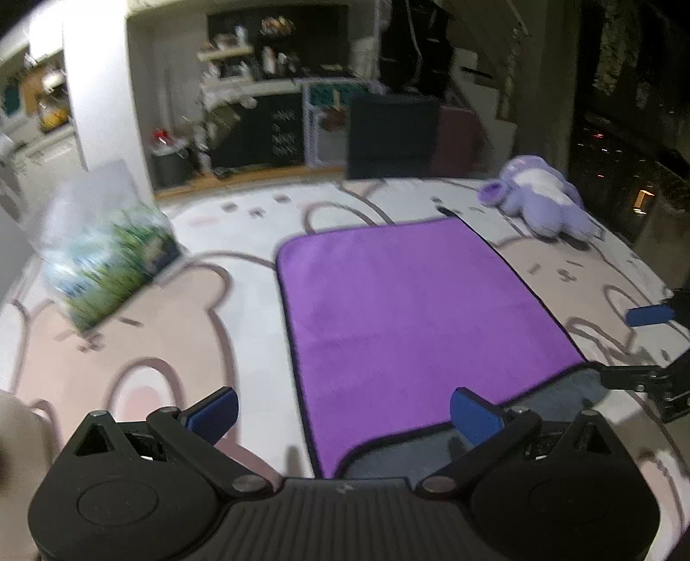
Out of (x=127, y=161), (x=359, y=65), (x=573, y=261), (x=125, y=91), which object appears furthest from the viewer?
(x=359, y=65)

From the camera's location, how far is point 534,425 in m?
0.08

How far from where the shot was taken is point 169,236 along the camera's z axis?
0.35 meters

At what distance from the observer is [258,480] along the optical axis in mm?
62

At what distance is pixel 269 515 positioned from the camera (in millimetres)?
50

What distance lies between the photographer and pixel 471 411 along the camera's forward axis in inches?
4.68

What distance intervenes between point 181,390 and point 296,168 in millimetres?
1959

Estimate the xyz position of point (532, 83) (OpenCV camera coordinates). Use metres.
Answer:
(1.686, -2.067, 1.943)

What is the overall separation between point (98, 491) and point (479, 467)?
8.5 cm

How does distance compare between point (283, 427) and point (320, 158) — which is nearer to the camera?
point (283, 427)

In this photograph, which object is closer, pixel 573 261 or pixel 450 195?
pixel 573 261

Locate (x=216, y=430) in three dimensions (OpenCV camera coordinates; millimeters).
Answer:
(-51, 46, 116)

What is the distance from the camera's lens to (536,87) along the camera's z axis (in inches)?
77.58

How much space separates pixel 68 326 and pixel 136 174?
1821 millimetres

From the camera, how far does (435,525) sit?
4.7 centimetres

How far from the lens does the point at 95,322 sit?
0.29 m

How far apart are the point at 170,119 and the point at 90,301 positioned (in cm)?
220.6

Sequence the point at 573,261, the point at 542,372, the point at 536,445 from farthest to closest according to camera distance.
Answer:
the point at 573,261 → the point at 542,372 → the point at 536,445

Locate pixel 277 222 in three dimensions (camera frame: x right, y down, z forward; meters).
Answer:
(-0.095, -0.134, 0.446)

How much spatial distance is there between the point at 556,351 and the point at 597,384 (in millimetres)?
60

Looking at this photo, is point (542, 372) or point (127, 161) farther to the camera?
point (127, 161)

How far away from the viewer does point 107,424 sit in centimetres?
7.5

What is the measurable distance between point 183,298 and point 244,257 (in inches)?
3.68
